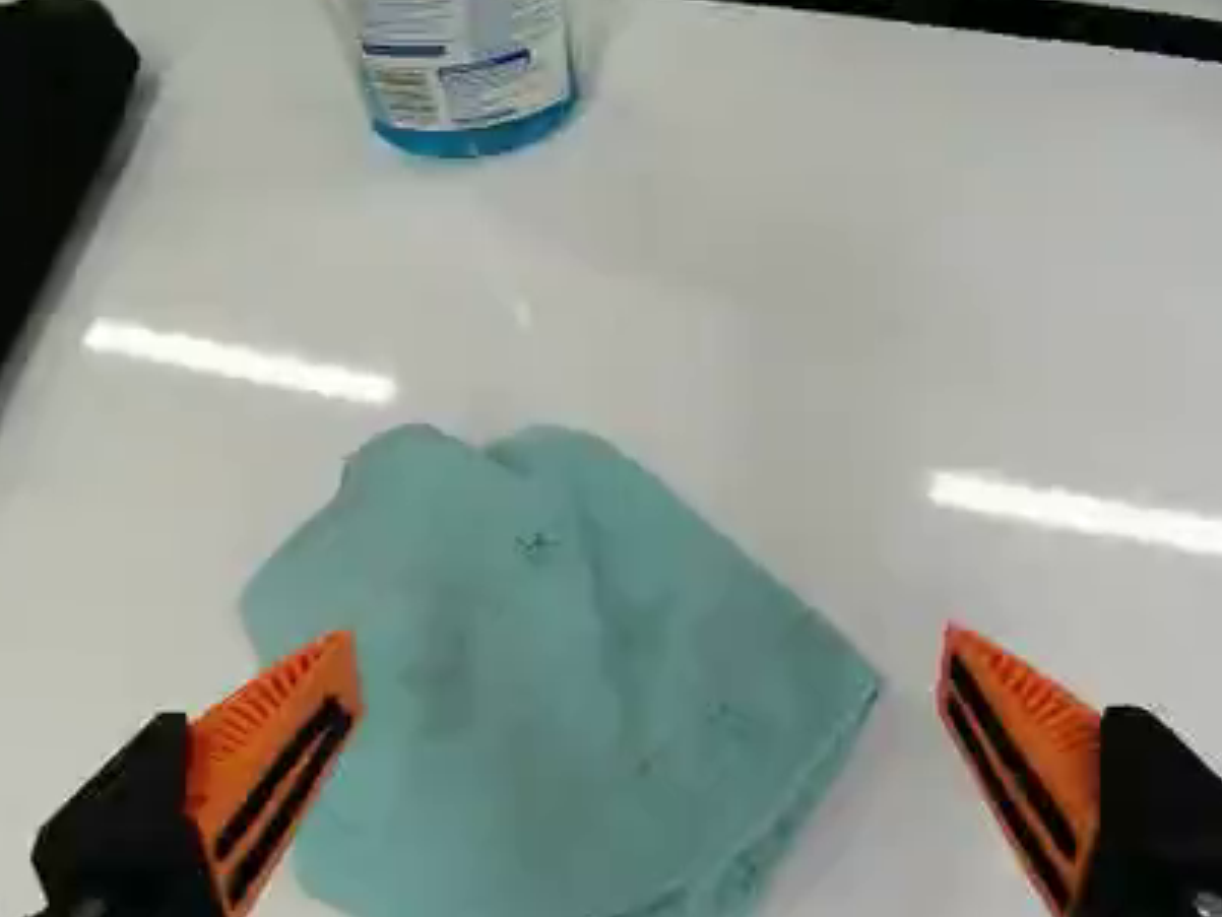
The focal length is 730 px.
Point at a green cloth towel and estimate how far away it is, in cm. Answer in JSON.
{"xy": [607, 717], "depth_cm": 25.9}
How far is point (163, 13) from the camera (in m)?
0.41
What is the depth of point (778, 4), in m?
0.42
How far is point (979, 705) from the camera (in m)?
0.16
